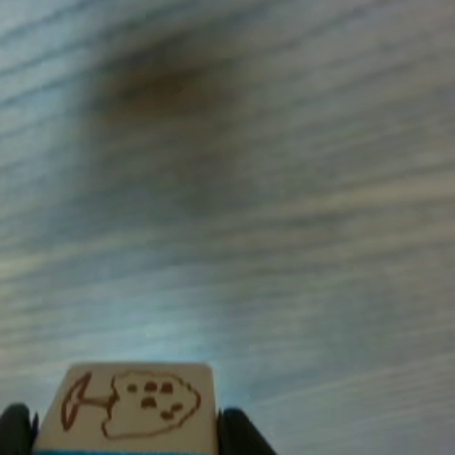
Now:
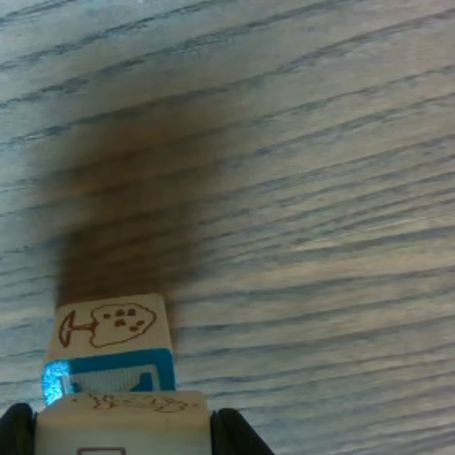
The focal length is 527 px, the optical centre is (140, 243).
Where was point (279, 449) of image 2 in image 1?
[316, 352]
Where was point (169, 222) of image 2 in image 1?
[221, 165]
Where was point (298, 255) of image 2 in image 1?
[331, 188]
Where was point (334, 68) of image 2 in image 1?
[360, 28]
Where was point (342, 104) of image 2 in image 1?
[367, 58]
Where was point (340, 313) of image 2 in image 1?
[367, 237]
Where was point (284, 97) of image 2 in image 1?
[316, 55]
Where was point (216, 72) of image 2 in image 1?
[258, 37]
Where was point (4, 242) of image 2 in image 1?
[87, 186]
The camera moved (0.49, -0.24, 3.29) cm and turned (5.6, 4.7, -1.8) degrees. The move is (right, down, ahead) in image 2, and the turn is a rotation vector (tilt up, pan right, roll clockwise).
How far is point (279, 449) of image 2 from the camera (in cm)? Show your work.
Match in image 1: (316, 352)
Lens distortion: small
With the camera's turn undone = (316, 352) rotated by (-5.6, -4.7, 1.8) degrees = (269, 409)
Parallax in y = 409 - 449 = -40 px
Pixels from centre = 409 - 243 = 166 px
Depth = (focal length * move down - pixels from centre * move ahead) / parallax = (527 * (-0.24) - 166 * 3.29) / (-40) = (-126.48 - 546.14) / (-40) = -672.62 / (-40) = 16.8 cm
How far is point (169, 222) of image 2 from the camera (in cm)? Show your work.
Match in image 1: (221, 165)
Lens distortion: small
With the camera's turn undone = (221, 165) rotated by (-5.6, -4.7, 1.8) degrees = (178, 219)
Parallax in x = 178 - 169 = 9 px, too small to triangulate
Estimated depth ≈ 14.0 cm
